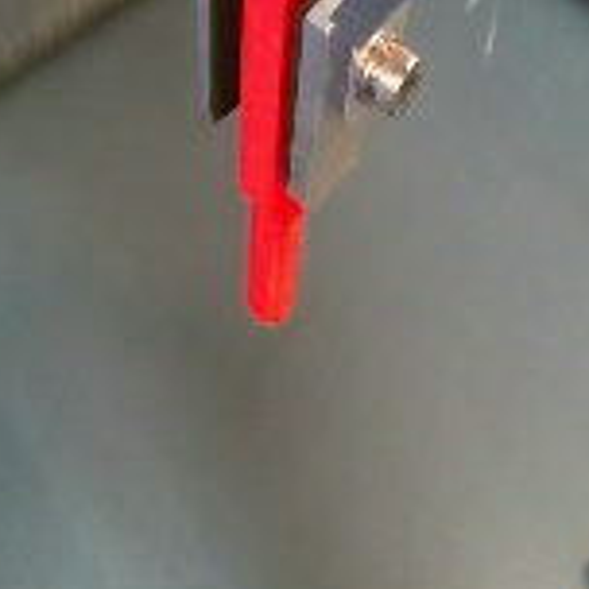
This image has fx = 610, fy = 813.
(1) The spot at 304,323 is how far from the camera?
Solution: Around 9.0 inches.
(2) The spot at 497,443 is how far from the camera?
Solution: Around 8.6 inches.
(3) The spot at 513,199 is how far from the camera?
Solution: Around 10.4 inches.
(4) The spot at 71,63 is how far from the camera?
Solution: Around 10.8 inches.
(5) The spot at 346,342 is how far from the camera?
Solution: Around 9.0 inches.
